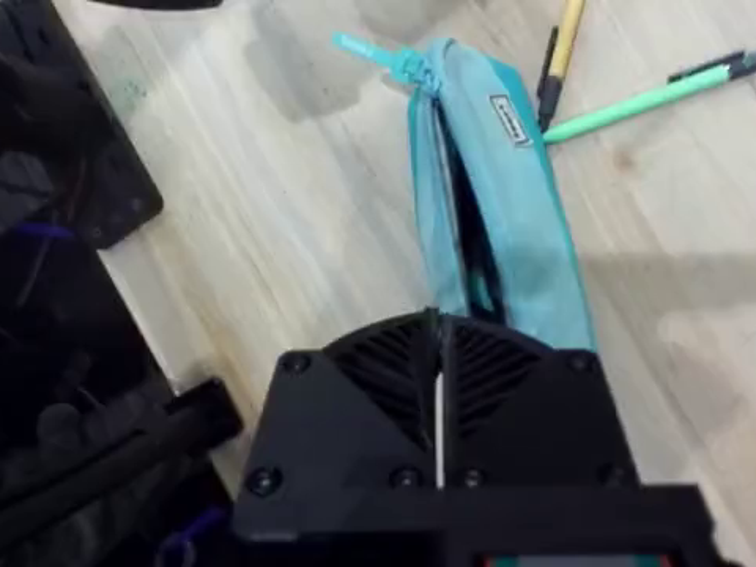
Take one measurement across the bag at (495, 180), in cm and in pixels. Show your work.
Physical size: about 8.6 cm
Edge pixels: (414, 212), (548, 161)
Apparent size = sqrt((548 - 414)^2 + (212 - 161)^2) = 143 px
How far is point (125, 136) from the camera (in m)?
0.431
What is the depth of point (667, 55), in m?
0.353
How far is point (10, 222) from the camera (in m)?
1.511
